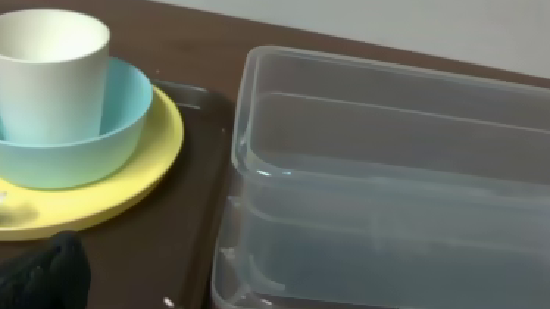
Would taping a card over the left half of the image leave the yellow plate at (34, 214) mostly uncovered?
no
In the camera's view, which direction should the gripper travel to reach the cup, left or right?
left
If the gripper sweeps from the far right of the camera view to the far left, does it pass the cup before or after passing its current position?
after
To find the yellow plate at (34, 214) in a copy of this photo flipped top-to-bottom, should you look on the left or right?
left
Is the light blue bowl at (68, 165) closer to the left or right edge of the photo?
left
